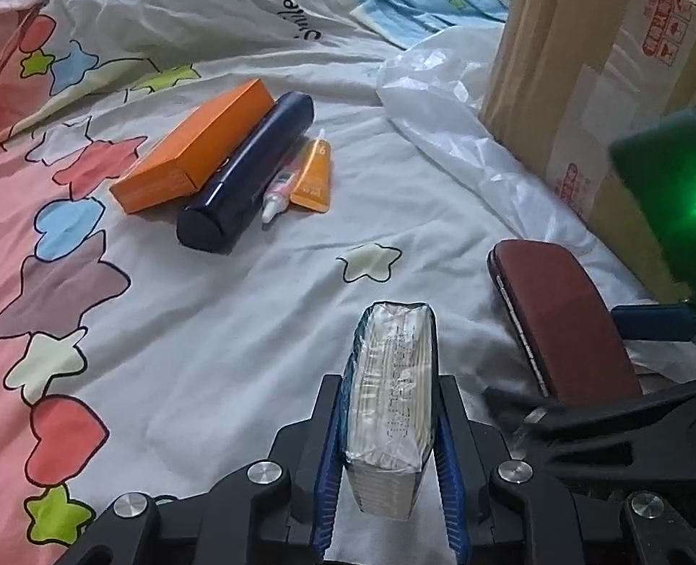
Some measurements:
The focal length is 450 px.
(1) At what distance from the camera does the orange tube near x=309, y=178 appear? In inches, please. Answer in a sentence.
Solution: From the look of it, the orange tube near x=309, y=178 is 10.6 inches from the camera.
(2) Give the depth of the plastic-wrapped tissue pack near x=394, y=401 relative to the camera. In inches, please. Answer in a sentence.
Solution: The depth of the plastic-wrapped tissue pack near x=394, y=401 is 3.8 inches.
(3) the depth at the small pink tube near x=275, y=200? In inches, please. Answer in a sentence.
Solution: Seen from the camera, the small pink tube near x=275, y=200 lies at a depth of 9.9 inches.
